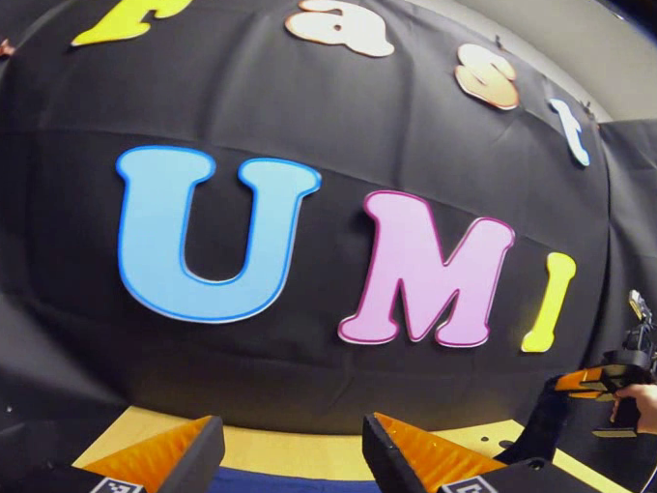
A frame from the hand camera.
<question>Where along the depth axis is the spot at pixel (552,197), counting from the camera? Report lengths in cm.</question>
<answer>61.5 centimeters</answer>
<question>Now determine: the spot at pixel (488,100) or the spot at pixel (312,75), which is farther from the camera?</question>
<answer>the spot at pixel (488,100)</answer>
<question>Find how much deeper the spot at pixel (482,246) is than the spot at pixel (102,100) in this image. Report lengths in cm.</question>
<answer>18.4 centimeters</answer>
